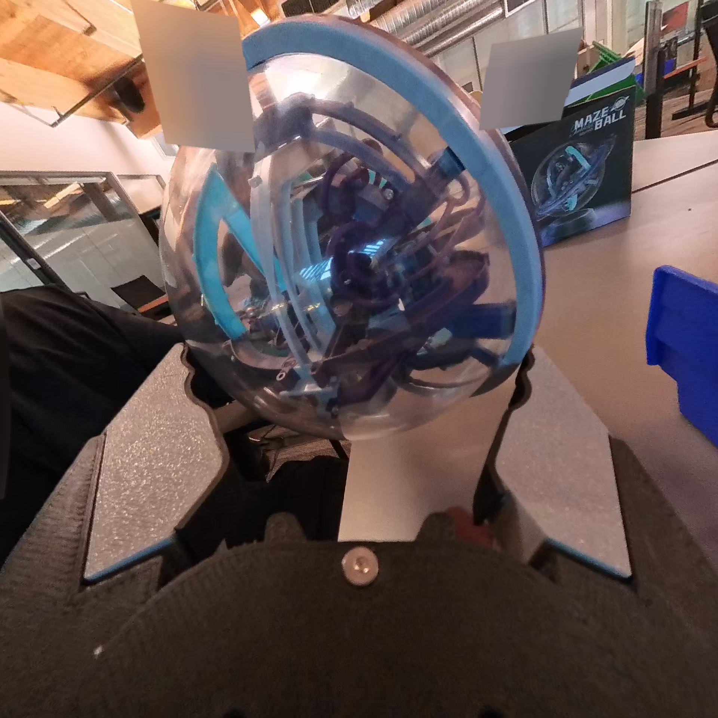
Looking through the camera, the spot at pixel x=116, y=438 is about 3.0 in away.
The spot at pixel x=553, y=429 lies at roughly 3.2 in from the camera.
Judging by eye, the spot at pixel x=112, y=423 is 3.2 in from the camera.
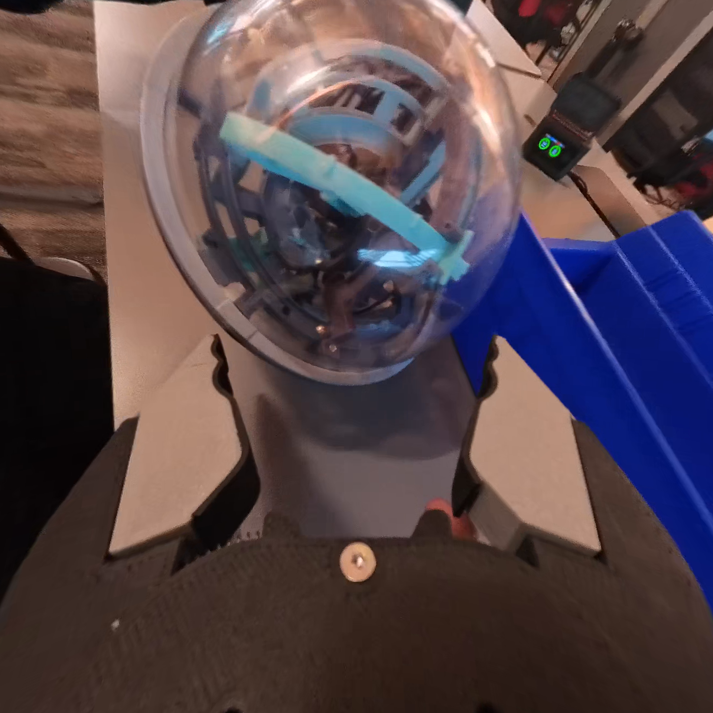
Looking through the camera, the spot at pixel x=679, y=335 is about 10.2 in away.
The spot at pixel x=569, y=447 lies at roughly 3.0 in from the camera.
Judging by eye, the spot at pixel x=191, y=349 is 7.1 in from the camera.
